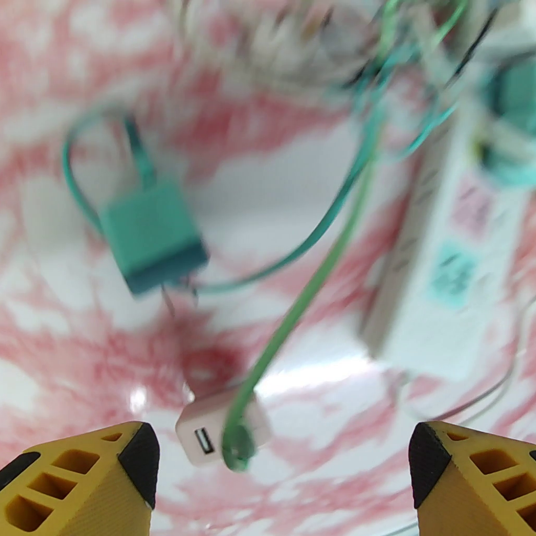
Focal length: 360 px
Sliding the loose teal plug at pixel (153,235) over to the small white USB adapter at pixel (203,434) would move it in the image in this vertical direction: down.
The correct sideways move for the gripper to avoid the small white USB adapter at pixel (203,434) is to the right.
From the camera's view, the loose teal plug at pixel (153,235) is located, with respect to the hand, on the left.
